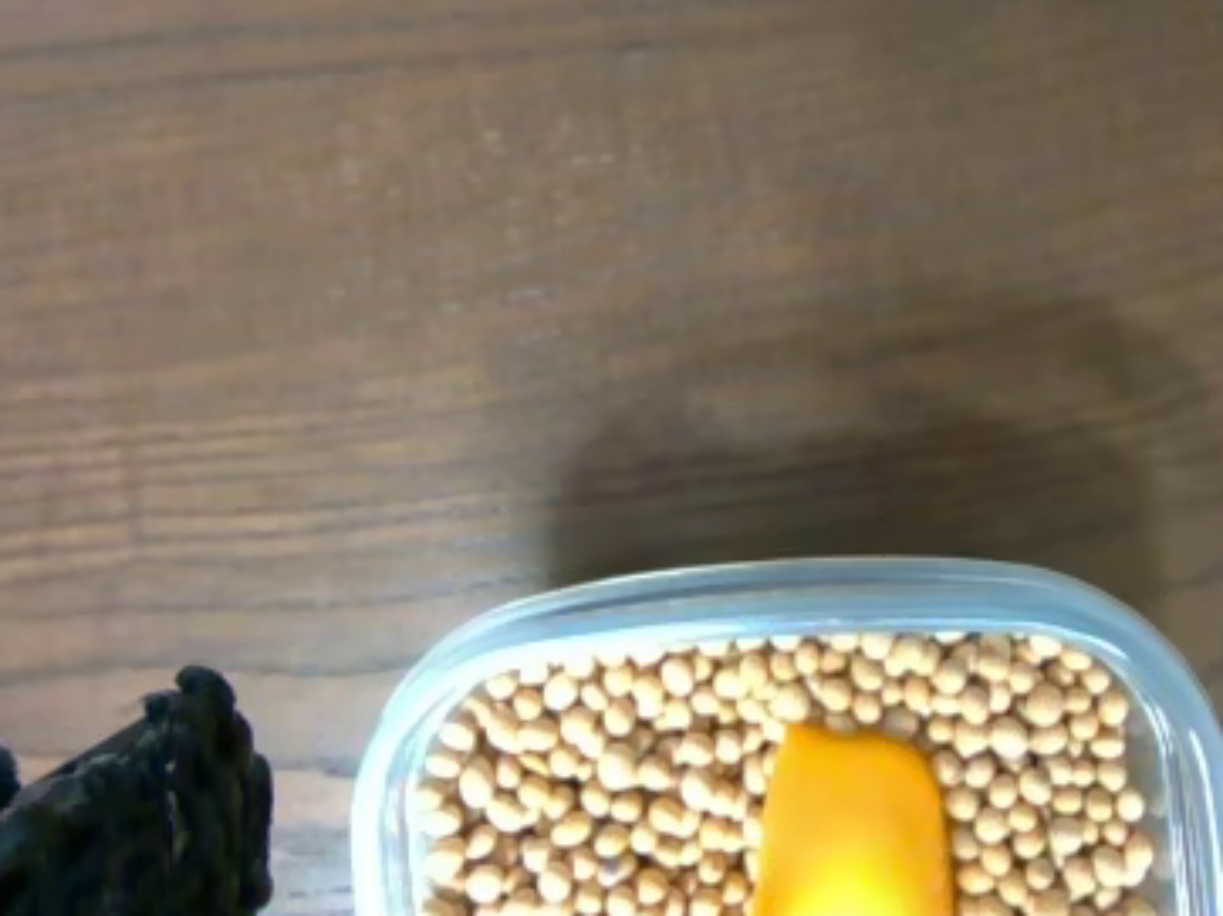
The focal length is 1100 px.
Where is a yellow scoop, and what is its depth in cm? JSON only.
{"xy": [856, 910], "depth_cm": 18.5}
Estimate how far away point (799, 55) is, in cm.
26.4
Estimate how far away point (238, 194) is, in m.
0.273
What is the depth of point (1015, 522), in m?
0.265
